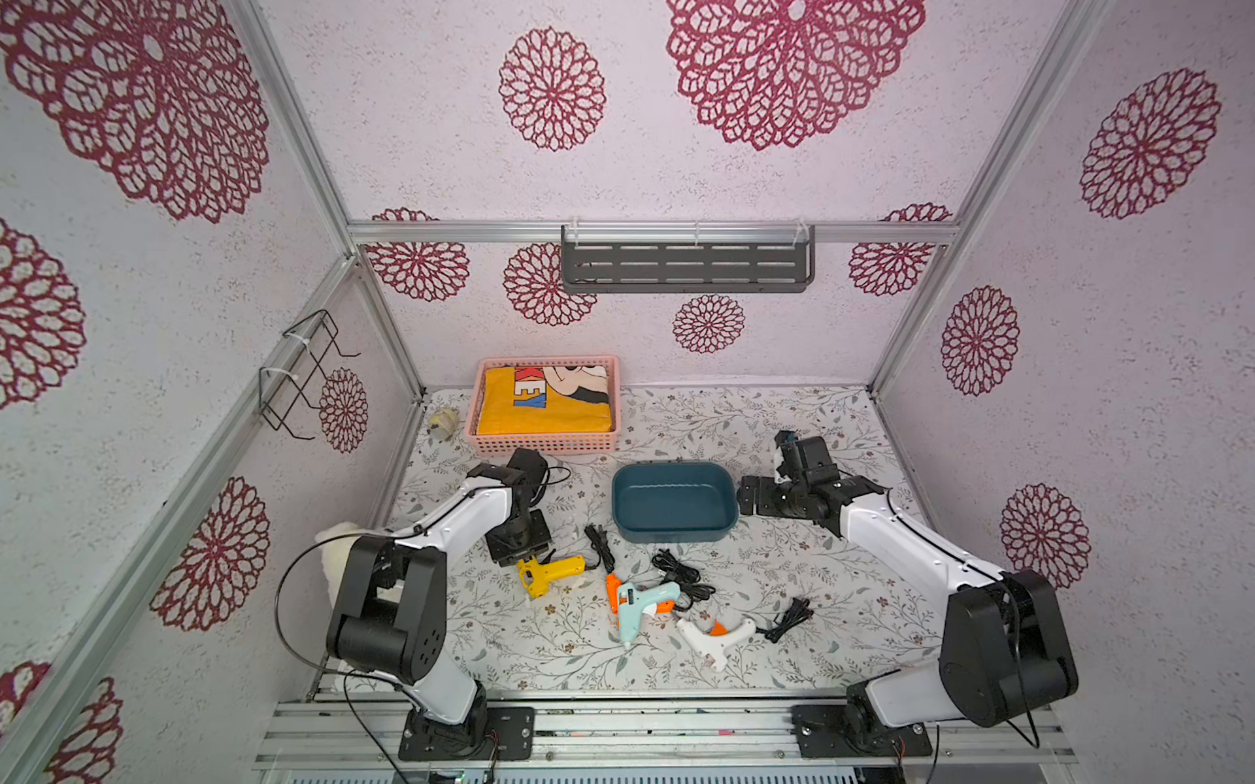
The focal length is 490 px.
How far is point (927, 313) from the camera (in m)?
1.081
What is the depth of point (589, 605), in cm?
89.1
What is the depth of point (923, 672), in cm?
55.3
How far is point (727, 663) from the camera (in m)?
0.819
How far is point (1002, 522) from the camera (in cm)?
88.1
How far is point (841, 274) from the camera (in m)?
1.055
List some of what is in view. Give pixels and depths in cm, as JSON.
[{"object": "blue gun black cable", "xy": [688, 580], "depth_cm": 89.1}, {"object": "white gun black cable", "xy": [799, 610], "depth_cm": 86.8}, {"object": "white hot glue gun", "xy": [712, 647], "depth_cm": 82.7}, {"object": "yellow folded cloth", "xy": [559, 398], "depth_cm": 113.2}, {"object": "teal plastic storage box", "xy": [650, 502], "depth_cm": 103.1}, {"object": "small beige toy", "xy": [443, 423], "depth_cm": 110.0}]
